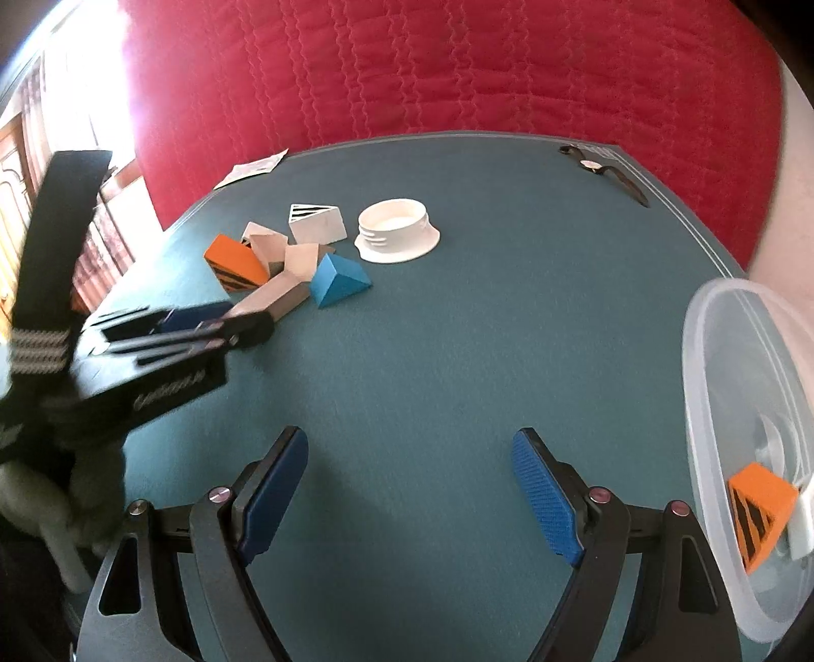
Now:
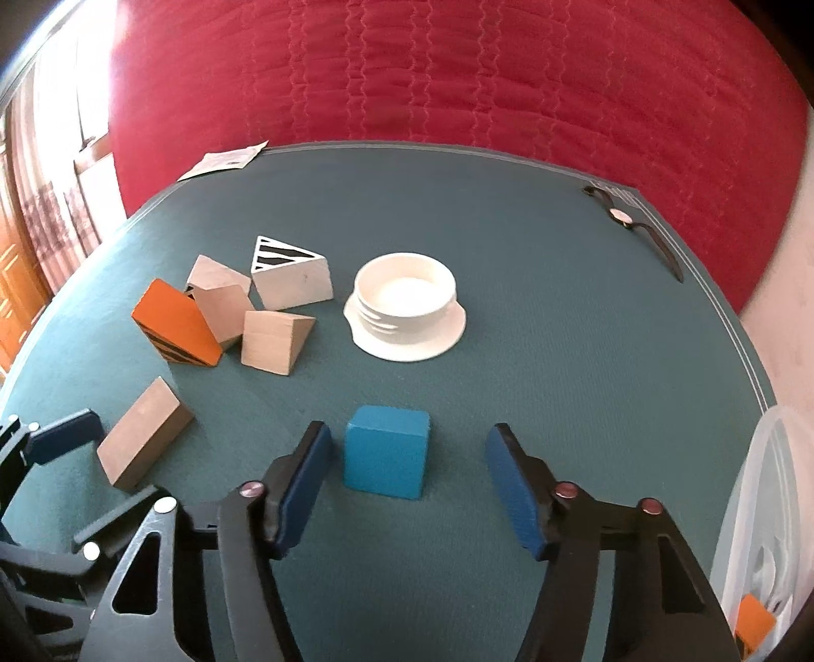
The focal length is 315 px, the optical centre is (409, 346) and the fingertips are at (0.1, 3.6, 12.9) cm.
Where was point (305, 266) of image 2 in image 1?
[325, 215]
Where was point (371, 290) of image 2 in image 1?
[371, 224]
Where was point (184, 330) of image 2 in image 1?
[243, 265]
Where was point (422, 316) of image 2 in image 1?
[404, 229]
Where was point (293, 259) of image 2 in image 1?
[317, 211]
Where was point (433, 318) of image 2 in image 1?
[414, 231]
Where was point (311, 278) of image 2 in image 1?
[330, 223]
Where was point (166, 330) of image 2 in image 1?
[231, 264]
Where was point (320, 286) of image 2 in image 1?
[337, 229]
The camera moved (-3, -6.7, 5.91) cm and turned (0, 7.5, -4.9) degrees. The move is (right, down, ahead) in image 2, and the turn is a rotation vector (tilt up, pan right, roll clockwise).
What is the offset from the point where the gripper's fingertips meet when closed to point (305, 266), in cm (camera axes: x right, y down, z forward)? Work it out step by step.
Match in image 1: (325, 215)
Lens distortion: too large to triangulate
Depth by eye ≈ 15.5 cm
Right of the camera ≈ -5.4 cm
Down from the camera ≈ -4.2 cm
Offset = (right, down, depth) - fingertips = (-5.4, -4.2, 15.5) - (0.1, 3.6, 12.9) = (-5.5, -7.8, 2.6) cm
Between the fingers? no
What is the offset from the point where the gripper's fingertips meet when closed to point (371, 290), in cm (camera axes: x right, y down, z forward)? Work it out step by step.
Match in image 1: (371, 224)
Lens distortion: too large to triangulate
Depth by eye ≈ 15.5 cm
Right of the camera = (x - centre x) * depth / focal length = (371 - 409) * 15.5 / 315 = -1.9 cm
Down from the camera = (y - centre y) * depth / focal length = (290 - 346) * 15.5 / 315 = -2.8 cm
Offset = (right, down, depth) - fingertips = (-1.9, -2.8, 15.5) - (0.1, 3.6, 12.9) = (-2.0, -6.4, 2.6) cm
Between the fingers? no
